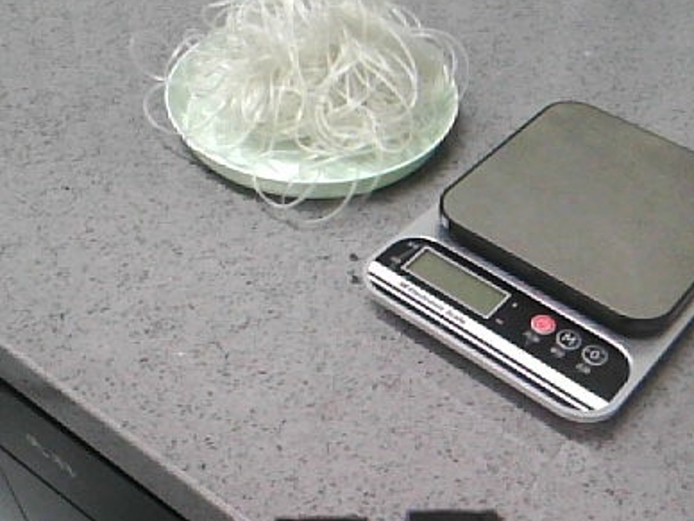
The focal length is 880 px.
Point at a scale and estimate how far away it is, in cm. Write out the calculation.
Location: (564, 262)
Endpoints: (474, 167), (679, 334)
Apparent size = √((679 − 474)² + (334 − 167)²) = 264 px
Physical size ≈ 14.2 cm
Distance from the camera = focal length × physical size ÷ apparent size = 880 × 14.2 ÷ 264 = 47.3 cm
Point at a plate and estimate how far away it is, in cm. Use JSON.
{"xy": [278, 172], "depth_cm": 51.8}
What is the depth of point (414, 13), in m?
0.667
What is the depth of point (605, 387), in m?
0.410
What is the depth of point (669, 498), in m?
0.398
